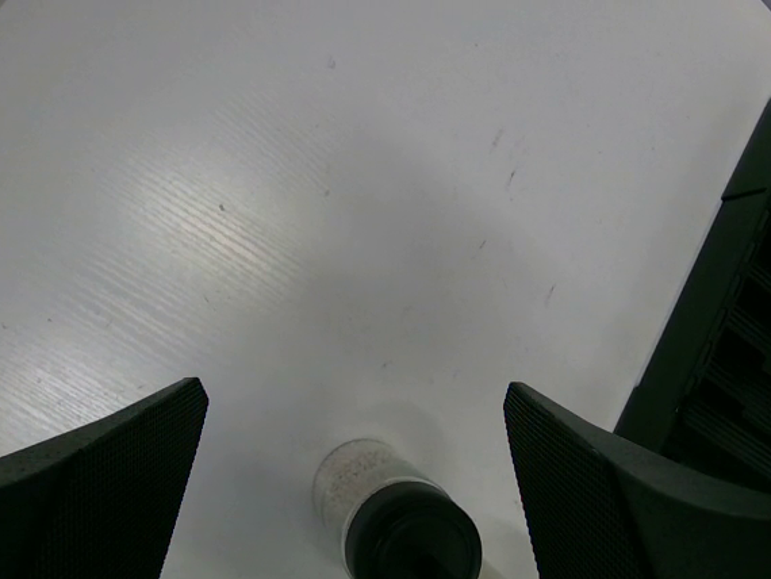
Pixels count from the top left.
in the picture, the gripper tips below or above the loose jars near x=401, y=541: Above.
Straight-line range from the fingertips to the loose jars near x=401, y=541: 0.12 m.
